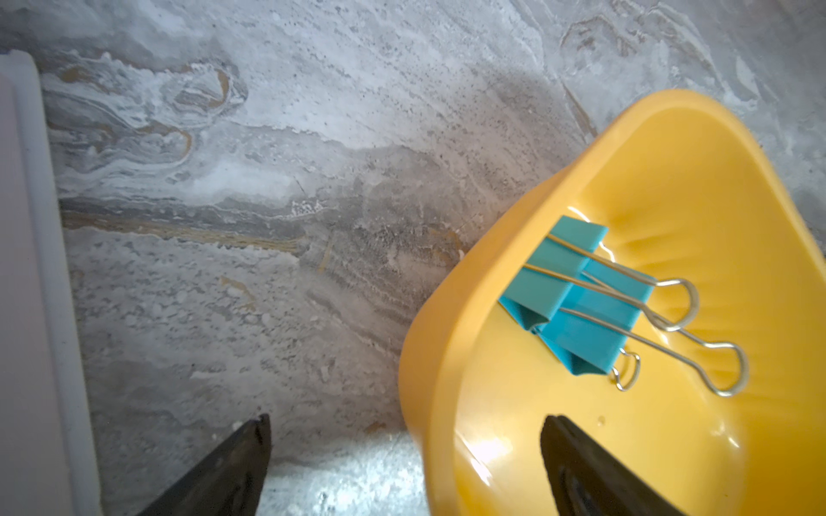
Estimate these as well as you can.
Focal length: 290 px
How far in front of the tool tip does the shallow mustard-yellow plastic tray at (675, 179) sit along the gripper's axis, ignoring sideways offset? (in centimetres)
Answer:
5.0
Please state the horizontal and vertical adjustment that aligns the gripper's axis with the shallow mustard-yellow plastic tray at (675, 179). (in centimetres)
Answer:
10.2 to the right and 6.4 up
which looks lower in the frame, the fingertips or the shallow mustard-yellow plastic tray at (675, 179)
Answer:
the fingertips
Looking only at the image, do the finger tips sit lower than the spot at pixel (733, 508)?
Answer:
no
